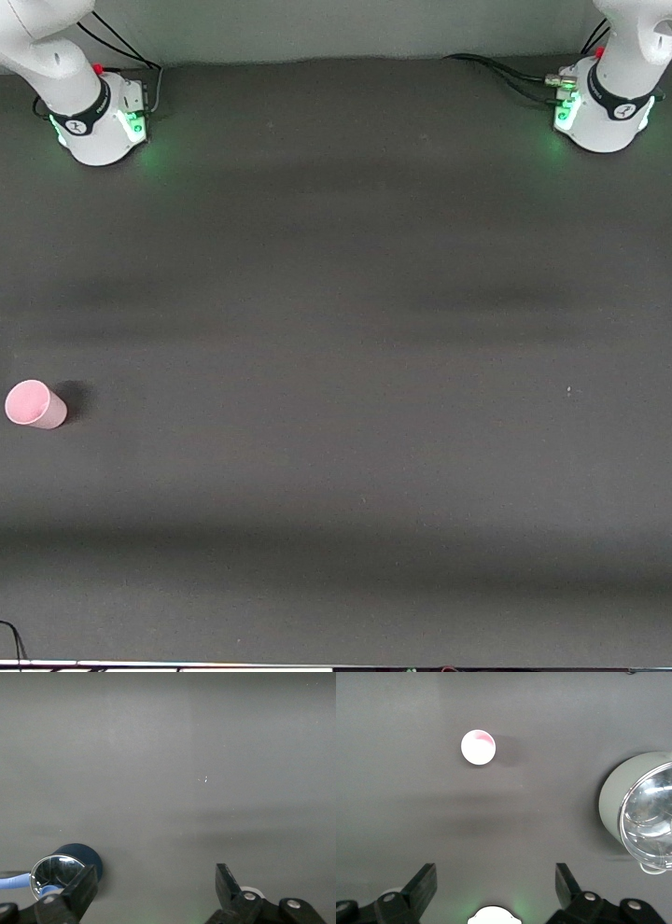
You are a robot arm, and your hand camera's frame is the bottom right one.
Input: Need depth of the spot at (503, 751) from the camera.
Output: 53.5 centimeters.
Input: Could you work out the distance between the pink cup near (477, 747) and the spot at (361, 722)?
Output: 32.4 centimeters.
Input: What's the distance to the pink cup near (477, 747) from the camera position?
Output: 51.7 centimeters.
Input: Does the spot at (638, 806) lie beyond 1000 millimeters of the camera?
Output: No.
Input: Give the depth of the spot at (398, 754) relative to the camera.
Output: 55.7 centimeters.
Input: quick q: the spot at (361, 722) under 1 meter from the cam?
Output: Yes.
